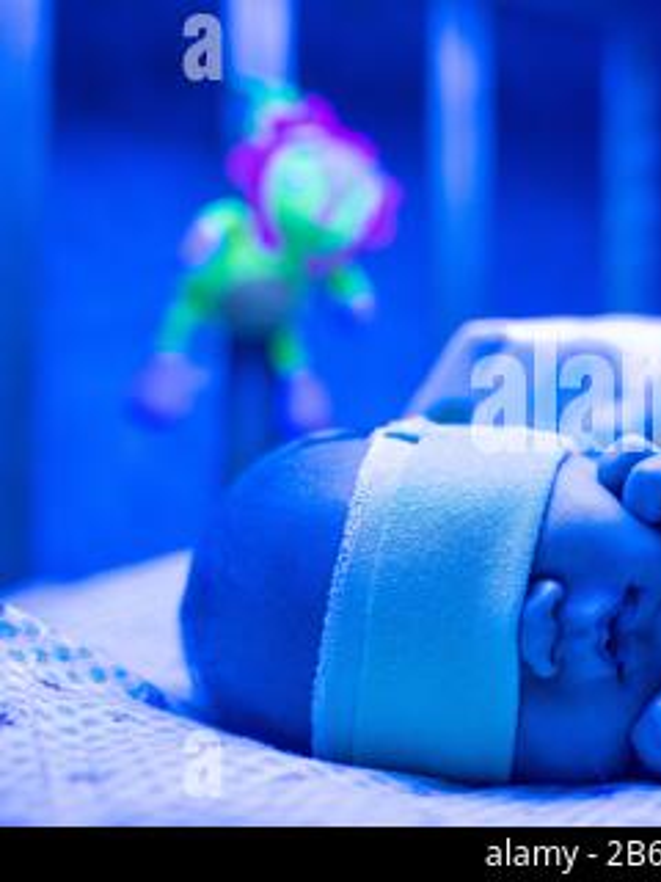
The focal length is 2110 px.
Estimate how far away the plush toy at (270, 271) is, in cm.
72.5
